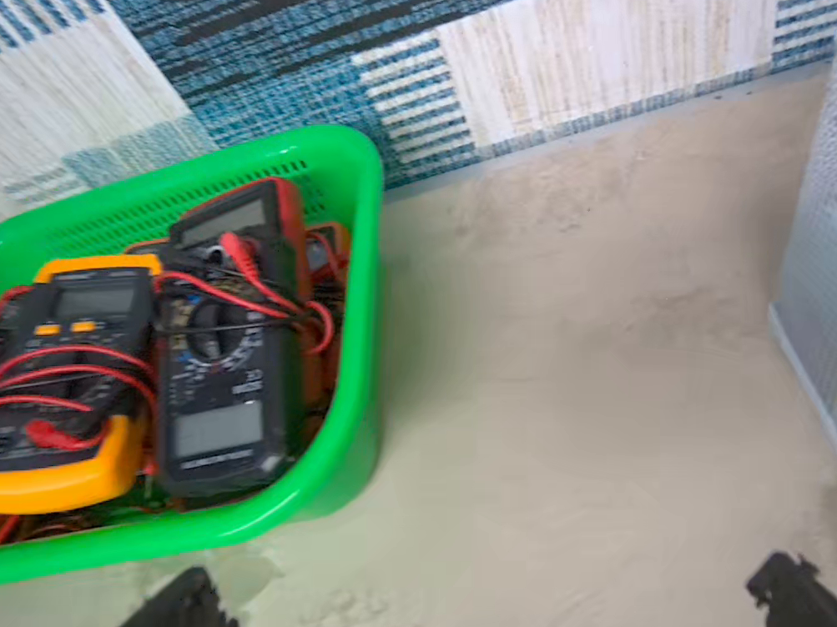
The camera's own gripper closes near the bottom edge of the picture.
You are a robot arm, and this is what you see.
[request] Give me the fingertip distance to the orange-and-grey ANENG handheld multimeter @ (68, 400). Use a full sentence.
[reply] From the end effector fingertips to the orange-and-grey ANENG handheld multimeter @ (68, 400) it is 28.3 cm.
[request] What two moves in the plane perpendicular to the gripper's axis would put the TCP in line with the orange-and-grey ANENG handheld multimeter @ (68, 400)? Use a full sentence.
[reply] It's 21.3 cm to the left and 8.7 cm down in the gripper's frame.
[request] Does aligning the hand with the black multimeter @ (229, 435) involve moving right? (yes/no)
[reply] No.
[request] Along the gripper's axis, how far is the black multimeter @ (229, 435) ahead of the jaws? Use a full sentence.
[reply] The gripper's remaining advance to be level with the black multimeter @ (229, 435) is 14.3 cm.
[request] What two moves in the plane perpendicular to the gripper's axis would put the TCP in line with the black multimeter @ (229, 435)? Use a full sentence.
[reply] Move the gripper 12.3 cm to the left and 8.9 cm down.
